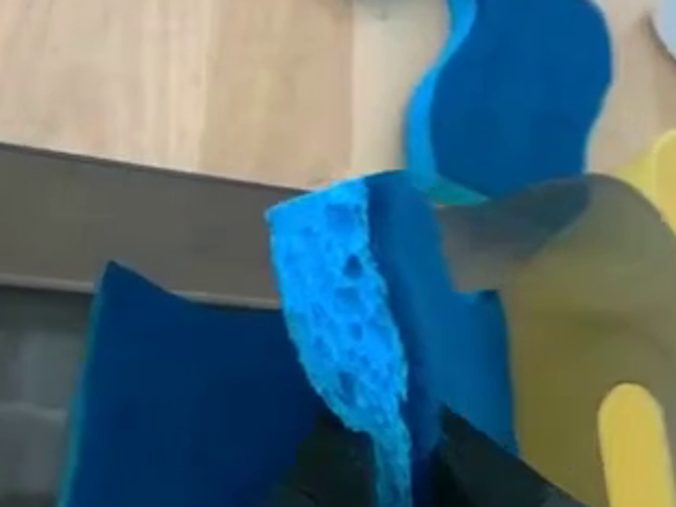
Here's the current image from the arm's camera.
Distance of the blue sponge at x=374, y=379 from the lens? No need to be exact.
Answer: 9 cm
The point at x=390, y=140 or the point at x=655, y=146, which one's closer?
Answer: the point at x=655, y=146
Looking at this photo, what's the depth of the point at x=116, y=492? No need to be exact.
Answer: 15 cm
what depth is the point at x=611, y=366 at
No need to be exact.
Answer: 16 cm
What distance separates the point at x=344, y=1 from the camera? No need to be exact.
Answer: 25 cm
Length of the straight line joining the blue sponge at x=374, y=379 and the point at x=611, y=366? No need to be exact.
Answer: 10 cm
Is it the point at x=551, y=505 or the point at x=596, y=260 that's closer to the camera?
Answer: the point at x=551, y=505
